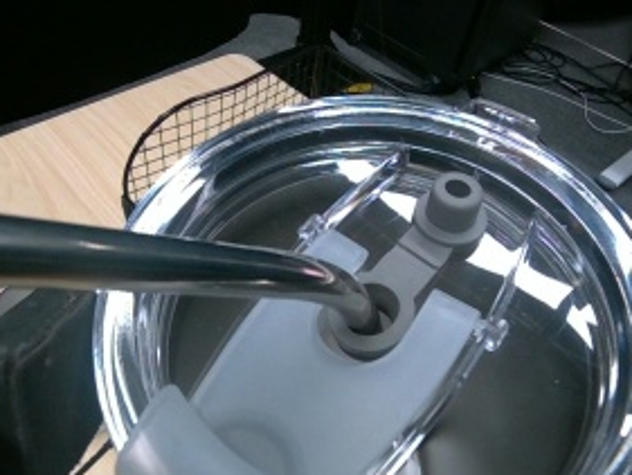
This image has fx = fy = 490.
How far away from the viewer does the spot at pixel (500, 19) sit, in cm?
~169.2 centimeters.
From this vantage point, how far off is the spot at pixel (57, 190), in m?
~0.499 meters.
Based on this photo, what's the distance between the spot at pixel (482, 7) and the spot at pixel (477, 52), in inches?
~7.7 inches.
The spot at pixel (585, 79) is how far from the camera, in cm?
~198.1 centimeters.
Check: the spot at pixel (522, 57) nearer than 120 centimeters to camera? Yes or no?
No.
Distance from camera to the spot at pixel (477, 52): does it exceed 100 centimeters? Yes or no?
Yes.
